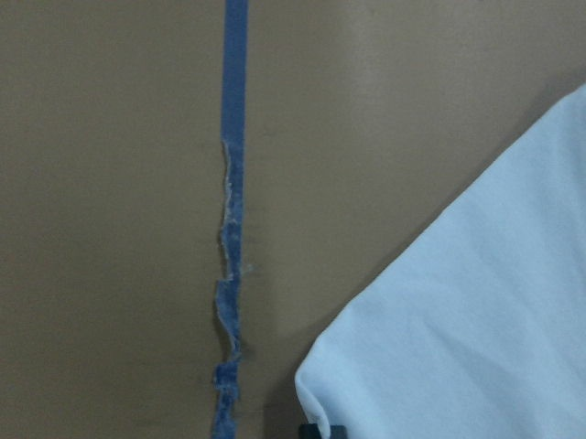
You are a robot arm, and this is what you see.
Report the point-to-point distance between point (333, 48) and point (186, 385). (Unit: mm) Answer in JSON. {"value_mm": 157}
what is distance of point (354, 236) to the camera
(Unit: mm) Answer in JSON. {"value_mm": 183}
Of point (77, 155) and point (408, 25), which is a longer way from the camera? Answer in JSON. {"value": "point (408, 25)"}
